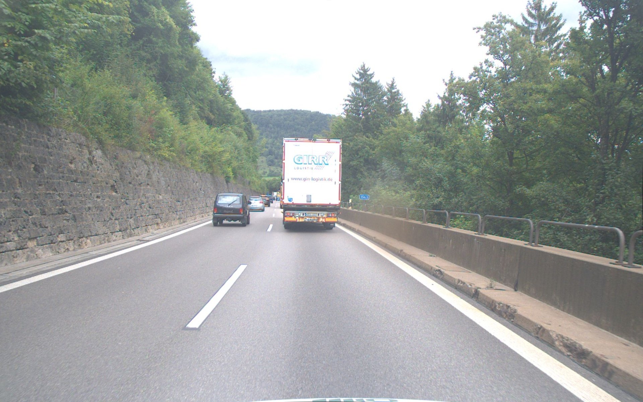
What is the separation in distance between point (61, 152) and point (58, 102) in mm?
1401

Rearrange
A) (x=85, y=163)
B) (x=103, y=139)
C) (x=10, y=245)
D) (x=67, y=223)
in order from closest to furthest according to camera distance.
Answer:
(x=10, y=245) → (x=67, y=223) → (x=85, y=163) → (x=103, y=139)

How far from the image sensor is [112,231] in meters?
17.0

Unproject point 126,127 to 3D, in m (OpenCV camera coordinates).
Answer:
(-7.92, -2.65, 21.33)

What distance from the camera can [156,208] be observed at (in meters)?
23.1

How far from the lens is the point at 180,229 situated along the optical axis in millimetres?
24195

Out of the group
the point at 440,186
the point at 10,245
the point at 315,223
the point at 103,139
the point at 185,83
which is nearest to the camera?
the point at 10,245

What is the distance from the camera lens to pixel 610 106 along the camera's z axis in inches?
553

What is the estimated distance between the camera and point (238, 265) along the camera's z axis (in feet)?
39.2

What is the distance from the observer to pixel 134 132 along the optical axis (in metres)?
22.0

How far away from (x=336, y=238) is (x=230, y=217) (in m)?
7.87

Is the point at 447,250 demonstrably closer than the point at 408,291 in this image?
No

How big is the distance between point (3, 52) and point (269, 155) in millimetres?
12448

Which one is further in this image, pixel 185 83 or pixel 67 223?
pixel 185 83

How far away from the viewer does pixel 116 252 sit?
47.8 ft

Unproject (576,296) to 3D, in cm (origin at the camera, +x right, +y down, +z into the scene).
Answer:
(315, 119, 682)

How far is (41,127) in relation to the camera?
13.7 meters

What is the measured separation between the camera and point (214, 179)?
1855 inches

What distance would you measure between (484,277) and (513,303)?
238 cm

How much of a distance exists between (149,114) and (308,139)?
8.44 meters

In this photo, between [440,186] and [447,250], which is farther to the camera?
[440,186]

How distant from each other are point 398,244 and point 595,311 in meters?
10.1

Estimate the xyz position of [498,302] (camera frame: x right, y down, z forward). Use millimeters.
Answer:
(2426, 1406, 7619)
